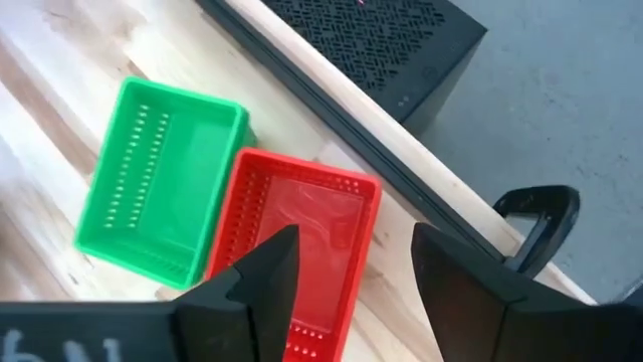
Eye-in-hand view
deeper of the spot at [44, 228] and the spot at [539, 274]: the spot at [44, 228]
deeper of the spot at [138, 260] and the spot at [75, 67]: the spot at [75, 67]
deeper of the spot at [38, 22] and the spot at [600, 340]: the spot at [38, 22]
